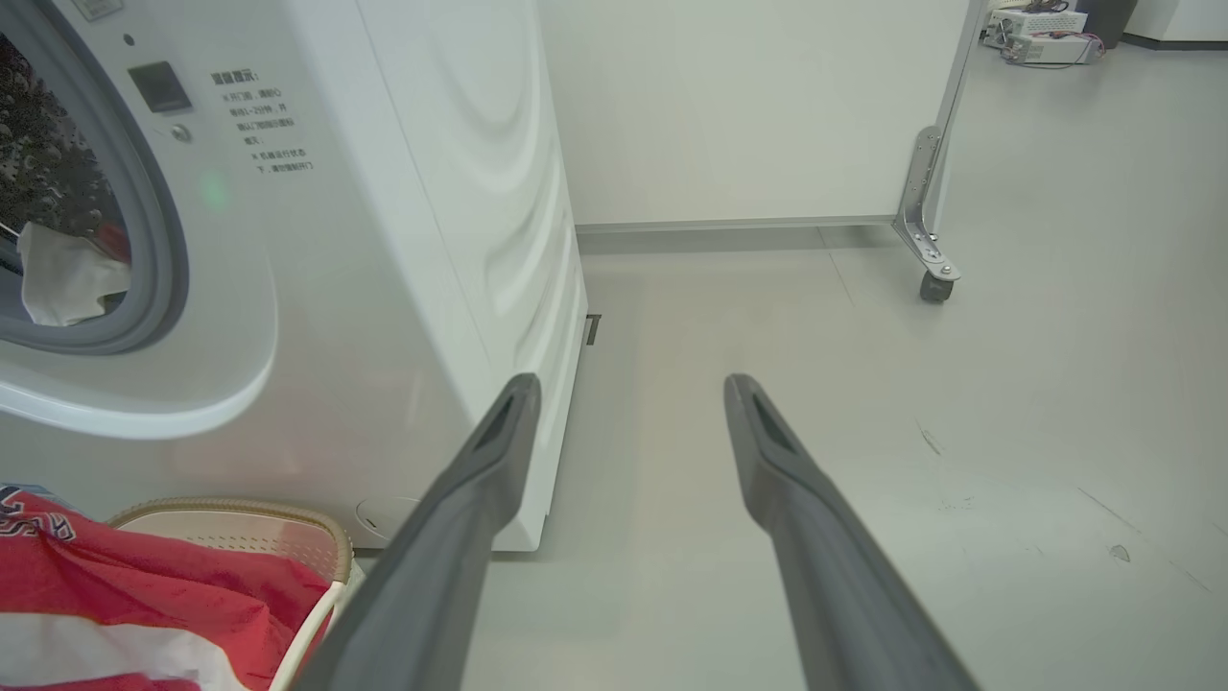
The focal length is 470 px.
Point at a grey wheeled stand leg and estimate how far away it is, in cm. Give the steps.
Position in the image: (909, 224)
Edge pixels: (914, 150), (932, 302)
Size in pixels = sqrt((932 - 914)^2 + (302 - 150)^2) = 153 px
Physical size: about 26.8 cm
Depth = focal length * physical size / size in pixels = 470 * 26.8 / 153 = 82.3 cm
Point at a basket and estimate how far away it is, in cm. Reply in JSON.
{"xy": [224, 524], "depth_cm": 46.3}
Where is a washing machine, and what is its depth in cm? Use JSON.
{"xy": [292, 154], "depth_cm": 22.6}
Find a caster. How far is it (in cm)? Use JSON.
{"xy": [935, 289], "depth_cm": 77.5}
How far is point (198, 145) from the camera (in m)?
0.243
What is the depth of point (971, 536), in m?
0.498
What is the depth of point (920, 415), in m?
0.628
